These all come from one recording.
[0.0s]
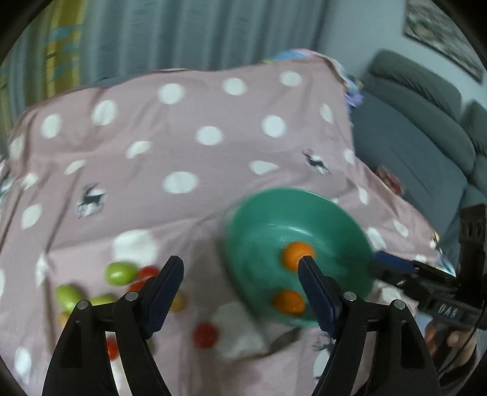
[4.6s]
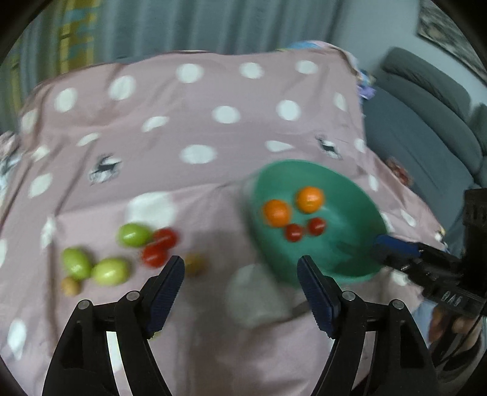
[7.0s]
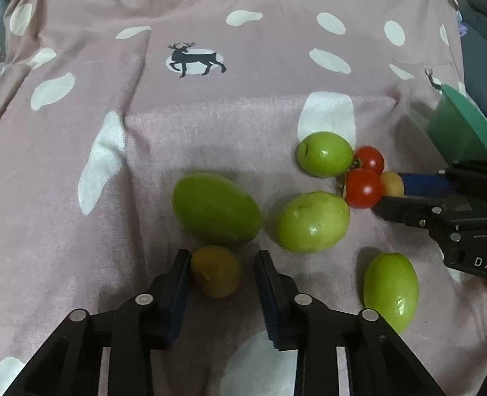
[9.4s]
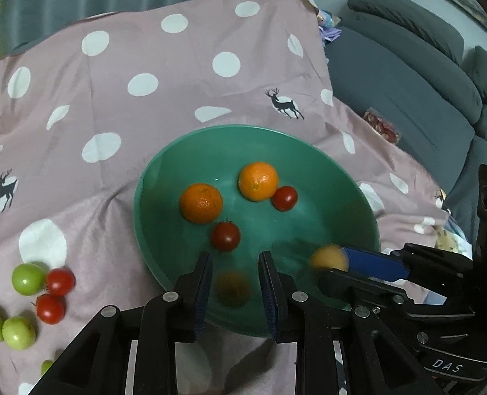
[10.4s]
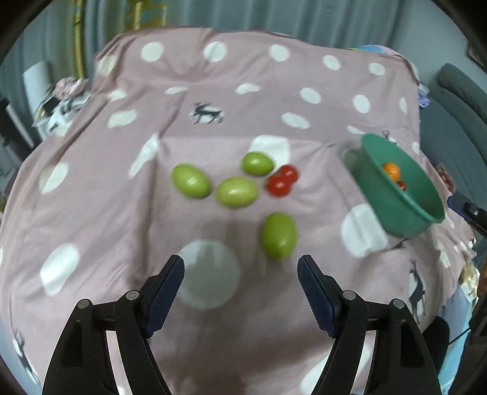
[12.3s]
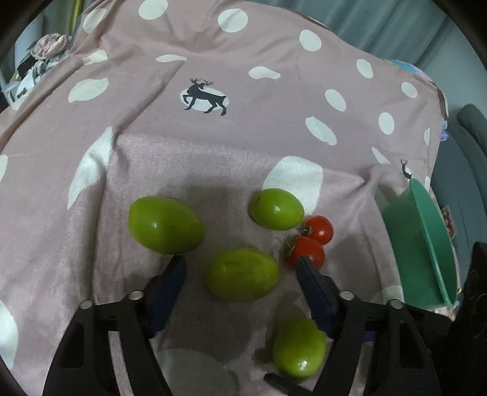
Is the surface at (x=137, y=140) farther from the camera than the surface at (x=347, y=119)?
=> No
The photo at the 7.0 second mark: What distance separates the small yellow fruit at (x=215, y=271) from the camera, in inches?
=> Somewhere near 4.0 inches.
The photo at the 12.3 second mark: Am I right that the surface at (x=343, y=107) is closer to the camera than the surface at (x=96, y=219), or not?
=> No
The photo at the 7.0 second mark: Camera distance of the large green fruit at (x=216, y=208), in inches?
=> Somewhere near 4.3 inches.
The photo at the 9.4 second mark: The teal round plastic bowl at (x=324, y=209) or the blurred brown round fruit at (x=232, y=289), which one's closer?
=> I'd say the blurred brown round fruit.
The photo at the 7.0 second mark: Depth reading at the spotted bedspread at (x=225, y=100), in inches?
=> About 6.1 inches from the camera.
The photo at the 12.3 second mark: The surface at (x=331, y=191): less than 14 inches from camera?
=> Yes
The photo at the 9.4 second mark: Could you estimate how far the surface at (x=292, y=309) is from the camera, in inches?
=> Somewhere near 2.8 inches.
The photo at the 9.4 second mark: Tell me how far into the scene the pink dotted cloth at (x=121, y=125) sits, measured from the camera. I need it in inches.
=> I'd say 11.6 inches.
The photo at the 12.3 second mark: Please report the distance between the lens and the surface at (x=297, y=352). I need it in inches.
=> The camera is 3.4 inches from the surface at (x=297, y=352).
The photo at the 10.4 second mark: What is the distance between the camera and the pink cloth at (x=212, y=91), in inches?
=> Estimated at 17.1 inches.
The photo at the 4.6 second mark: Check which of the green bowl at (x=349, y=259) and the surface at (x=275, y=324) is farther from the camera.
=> The green bowl at (x=349, y=259) is deeper.
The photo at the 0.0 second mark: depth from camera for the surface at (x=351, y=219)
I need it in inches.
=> 10.3 inches.
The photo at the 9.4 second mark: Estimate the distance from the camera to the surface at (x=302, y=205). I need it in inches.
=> I'd estimate 10.0 inches.
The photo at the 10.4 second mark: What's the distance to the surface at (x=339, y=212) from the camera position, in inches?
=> Its depth is about 9.0 inches.
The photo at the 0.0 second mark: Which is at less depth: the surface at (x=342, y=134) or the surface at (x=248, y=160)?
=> The surface at (x=248, y=160) is the nearer one.
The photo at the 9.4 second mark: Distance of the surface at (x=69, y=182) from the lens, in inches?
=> Looks like 8.1 inches.
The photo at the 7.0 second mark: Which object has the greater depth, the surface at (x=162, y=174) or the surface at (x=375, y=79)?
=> The surface at (x=375, y=79) is further.
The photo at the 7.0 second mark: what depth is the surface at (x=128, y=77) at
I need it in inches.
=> 7.3 inches from the camera.
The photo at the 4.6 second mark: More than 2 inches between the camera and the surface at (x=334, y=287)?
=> Yes
